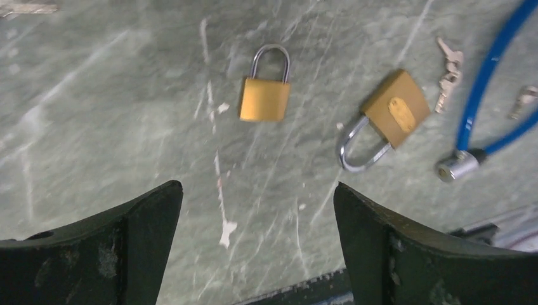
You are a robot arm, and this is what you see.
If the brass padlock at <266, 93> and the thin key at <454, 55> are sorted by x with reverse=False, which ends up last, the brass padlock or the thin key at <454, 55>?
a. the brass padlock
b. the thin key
b.
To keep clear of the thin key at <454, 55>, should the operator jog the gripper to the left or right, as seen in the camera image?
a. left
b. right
a.
